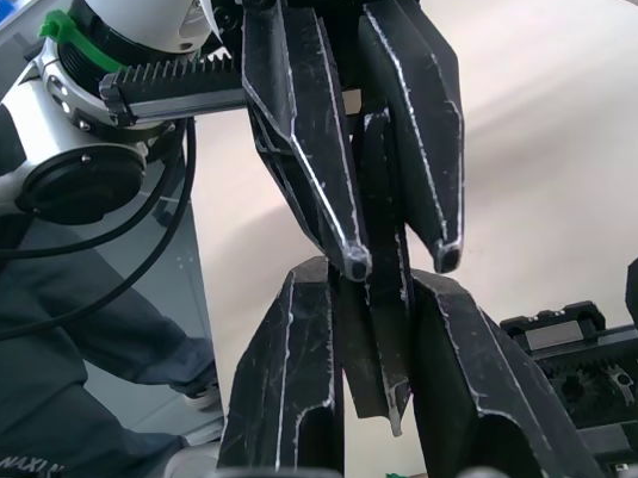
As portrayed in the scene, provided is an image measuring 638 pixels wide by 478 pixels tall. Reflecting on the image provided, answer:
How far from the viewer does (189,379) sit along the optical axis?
0.982 metres

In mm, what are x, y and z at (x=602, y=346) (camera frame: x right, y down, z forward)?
(94, 36, 151)

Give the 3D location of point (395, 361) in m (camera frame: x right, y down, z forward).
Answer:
(0.014, 0.022, 0.083)

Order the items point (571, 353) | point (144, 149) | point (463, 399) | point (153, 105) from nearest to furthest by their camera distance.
point (463, 399), point (153, 105), point (571, 353), point (144, 149)

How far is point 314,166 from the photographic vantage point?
0.227 ft

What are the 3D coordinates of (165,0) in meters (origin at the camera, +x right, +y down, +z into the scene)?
(-0.058, -0.090, 0.176)

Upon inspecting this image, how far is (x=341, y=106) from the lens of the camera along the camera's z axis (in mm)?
75

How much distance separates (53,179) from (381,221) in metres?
0.211

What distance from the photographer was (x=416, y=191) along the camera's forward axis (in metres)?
0.071

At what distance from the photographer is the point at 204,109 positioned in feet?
0.410

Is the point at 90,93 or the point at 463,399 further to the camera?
the point at 90,93

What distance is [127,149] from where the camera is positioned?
24.7cm

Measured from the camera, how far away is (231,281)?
346mm

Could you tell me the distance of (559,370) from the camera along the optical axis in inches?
6.04

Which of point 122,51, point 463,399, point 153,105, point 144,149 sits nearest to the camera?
point 463,399

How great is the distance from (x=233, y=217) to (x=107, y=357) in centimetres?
63.5

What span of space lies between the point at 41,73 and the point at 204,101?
0.503 ft

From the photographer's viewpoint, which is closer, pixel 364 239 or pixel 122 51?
pixel 364 239

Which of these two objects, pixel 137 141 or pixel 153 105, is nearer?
pixel 153 105

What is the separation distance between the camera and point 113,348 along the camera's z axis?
87.7 cm

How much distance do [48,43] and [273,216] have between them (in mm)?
190

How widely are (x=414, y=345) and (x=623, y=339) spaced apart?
0.357 feet

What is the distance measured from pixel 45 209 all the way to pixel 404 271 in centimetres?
23.2
